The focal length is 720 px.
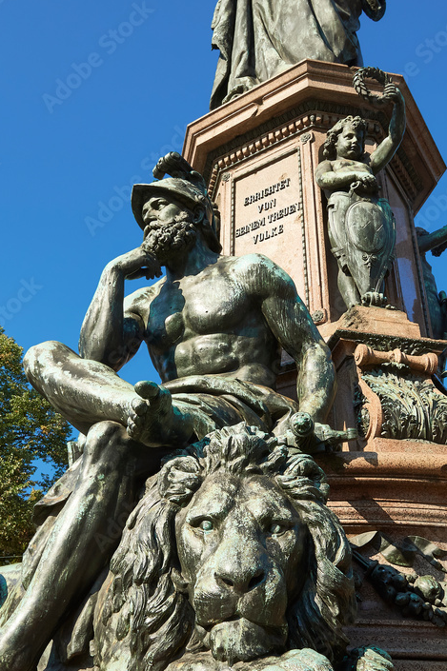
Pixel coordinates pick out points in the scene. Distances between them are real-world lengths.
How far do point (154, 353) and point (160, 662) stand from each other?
6.65ft

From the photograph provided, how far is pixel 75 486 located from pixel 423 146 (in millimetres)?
5808

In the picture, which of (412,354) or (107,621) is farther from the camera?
(412,354)

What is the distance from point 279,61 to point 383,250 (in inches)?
131

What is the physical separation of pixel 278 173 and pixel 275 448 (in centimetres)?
458

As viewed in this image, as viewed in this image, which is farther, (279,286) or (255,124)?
(255,124)

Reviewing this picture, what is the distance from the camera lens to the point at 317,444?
345 centimetres

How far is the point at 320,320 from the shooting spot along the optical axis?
5.97 m

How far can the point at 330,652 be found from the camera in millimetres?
2433

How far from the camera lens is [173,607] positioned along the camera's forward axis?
2512mm

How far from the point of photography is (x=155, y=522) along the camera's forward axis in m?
2.67

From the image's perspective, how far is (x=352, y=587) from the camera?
2.52 meters

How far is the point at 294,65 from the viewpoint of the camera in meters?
6.87

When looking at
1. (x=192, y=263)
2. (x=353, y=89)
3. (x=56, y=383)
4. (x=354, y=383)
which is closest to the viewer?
(x=56, y=383)

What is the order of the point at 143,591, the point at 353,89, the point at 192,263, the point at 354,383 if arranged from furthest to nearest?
the point at 353,89, the point at 354,383, the point at 192,263, the point at 143,591

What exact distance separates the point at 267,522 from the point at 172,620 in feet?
1.62

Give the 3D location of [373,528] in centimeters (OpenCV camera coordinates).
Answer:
(85, 110, 407)

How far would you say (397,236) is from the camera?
23.8ft

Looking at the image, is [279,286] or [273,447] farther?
[279,286]

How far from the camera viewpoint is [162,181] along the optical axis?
4.19m

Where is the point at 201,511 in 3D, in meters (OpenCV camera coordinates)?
(-0.08, 0.62, 2.52)

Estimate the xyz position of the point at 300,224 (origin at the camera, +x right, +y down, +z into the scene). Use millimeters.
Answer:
(683, -987, 6519)

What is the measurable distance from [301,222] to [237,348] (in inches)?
112
